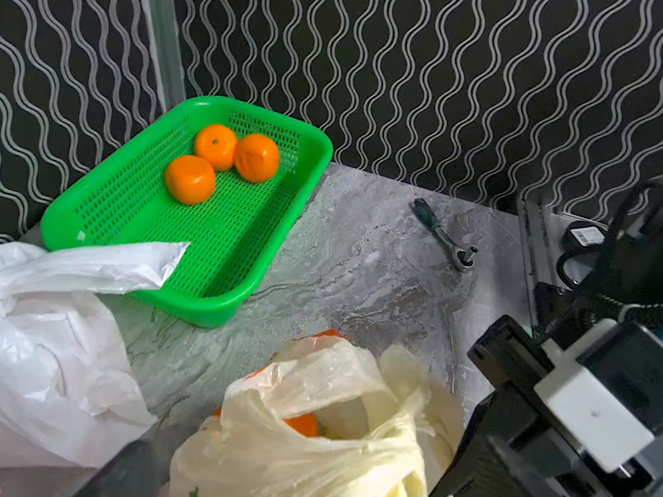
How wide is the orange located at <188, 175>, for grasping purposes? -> About 0.076 meters
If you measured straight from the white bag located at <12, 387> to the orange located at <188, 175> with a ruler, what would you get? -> About 0.376 meters
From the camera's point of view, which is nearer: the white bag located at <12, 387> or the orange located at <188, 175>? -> The white bag
